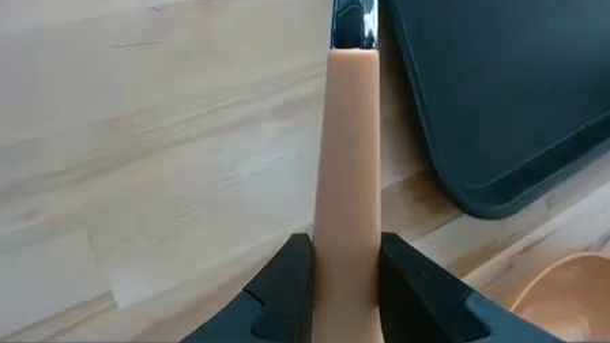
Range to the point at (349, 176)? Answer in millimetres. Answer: Approx. 96 mm.
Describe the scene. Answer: A gripper with dark fingers is over a light wooden surface, with a long peach-coloured object between its fingers that has a shiny dark part at the far end. A black tray is at the upper right, and part of an orange bowl shows at the lower right.
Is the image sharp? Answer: It's a little soft, but the main shapes are clear.
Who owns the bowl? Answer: Can't tell from the photo.
